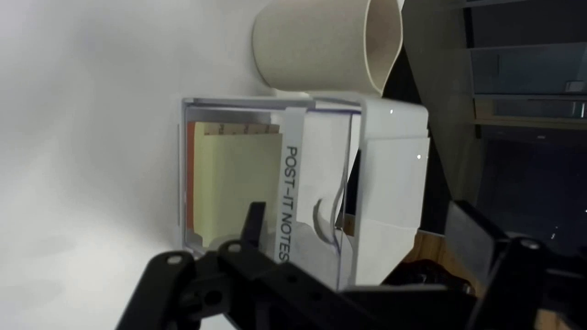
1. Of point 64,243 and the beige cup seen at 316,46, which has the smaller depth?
Between point 64,243 and the beige cup seen at 316,46, the one more in the foreground is point 64,243.
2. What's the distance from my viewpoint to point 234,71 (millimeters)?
The estimated depth of point 234,71 from the camera is 269 millimeters.
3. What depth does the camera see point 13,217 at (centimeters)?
The camera sees point 13,217 at a depth of 16 centimeters.
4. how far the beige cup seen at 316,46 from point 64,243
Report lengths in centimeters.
The segment joining the beige cup seen at 316,46 and point 64,243 has a length of 20 centimeters.
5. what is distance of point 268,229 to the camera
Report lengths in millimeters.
From where the picture was taken, point 268,229 is about 278 millimeters away.
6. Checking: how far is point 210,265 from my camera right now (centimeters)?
Along the camera's viewing axis, point 210,265 is 11 centimeters out.
